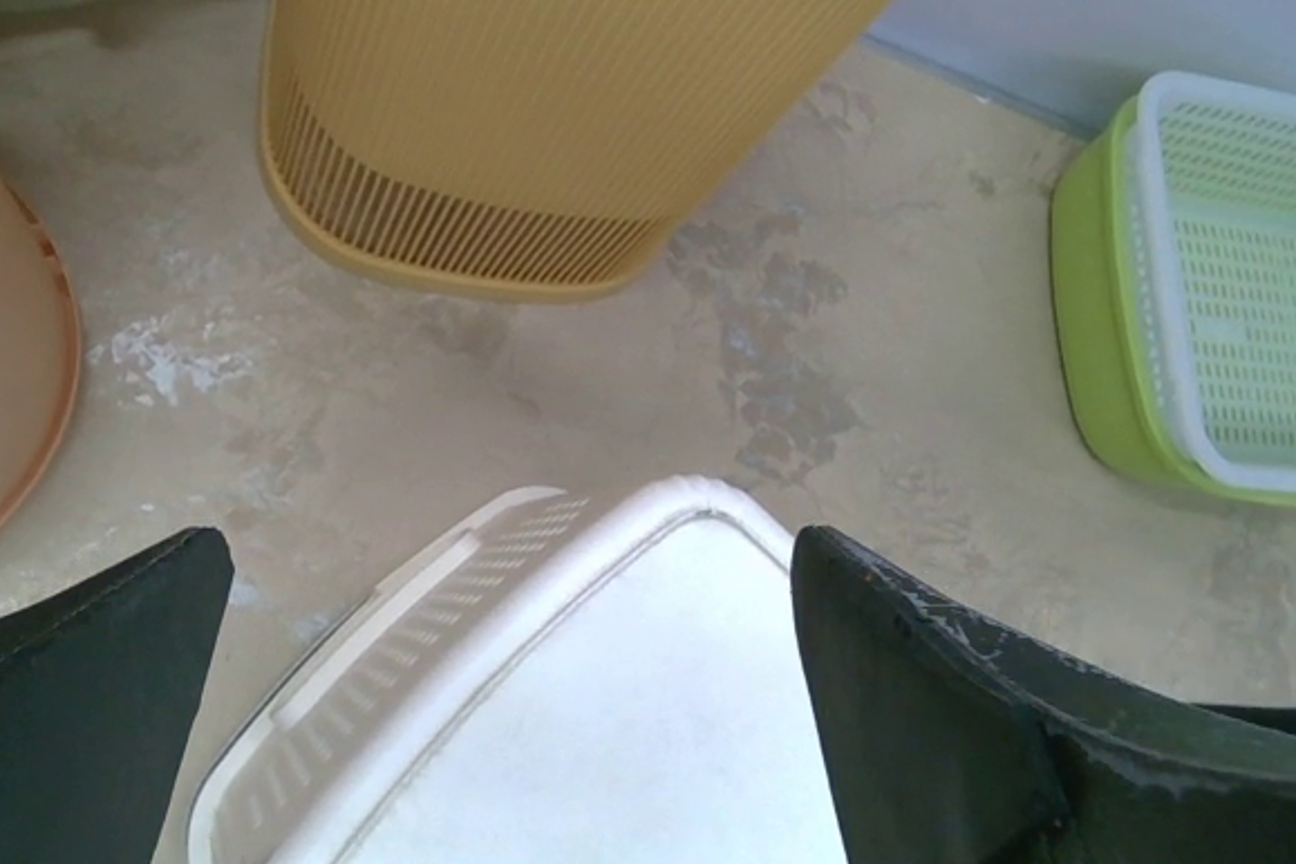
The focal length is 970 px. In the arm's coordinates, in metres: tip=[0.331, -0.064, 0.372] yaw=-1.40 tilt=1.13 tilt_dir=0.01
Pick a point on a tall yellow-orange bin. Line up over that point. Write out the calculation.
Tall yellow-orange bin: at (571, 5)
Where the gripper would land: (309, 611)
Gap right in the image ≈ 0.047 m
Gap up in the image ≈ 0.185 m
Image right, in the arm's axes = (cos(yaw), sin(yaw)) = (cos(-1.40), sin(-1.40)) = (0.170, -0.985)
Image up, in the arm's axes = (-sin(yaw), cos(yaw)) = (0.985, 0.170)
Move = gap right * image right + gap up * image up = 0.047 * (0.170, -0.985) + 0.185 * (0.985, 0.170) = (0.190, -0.015) m
Target = tip + move = (0.331, -0.064) + (0.190, -0.015) = (0.521, -0.079) m
Distance to move = sqrt(0.190^2 + (-0.015)^2) = 0.191 m
Lined up before the move (within 0.02 m)? 0.191 >= 0.02, so no
